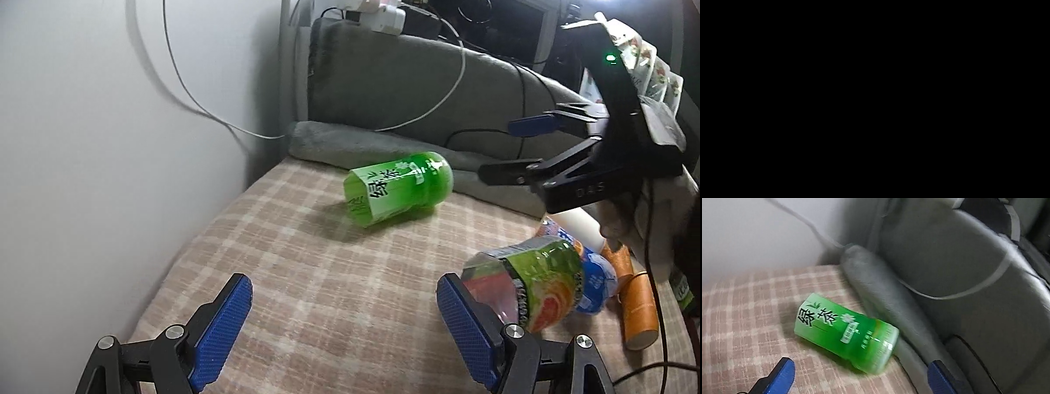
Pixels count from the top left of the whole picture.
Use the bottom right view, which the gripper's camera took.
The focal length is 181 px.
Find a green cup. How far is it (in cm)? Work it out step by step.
Position in the image: (846, 333)
Endpoints: (797, 311), (891, 354)
Span in the image = √((891 - 797)² + (354 - 311)²) = 103 px
Real span ≈ 11.5 cm
Distance from the camera = focal length × real span / span in the image = 181 × 11.5 / 103 = 20.2 cm
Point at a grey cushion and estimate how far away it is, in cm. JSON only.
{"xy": [975, 291], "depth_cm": 17.4}
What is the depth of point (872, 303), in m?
0.277
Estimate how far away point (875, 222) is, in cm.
33.6
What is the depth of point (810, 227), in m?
0.320
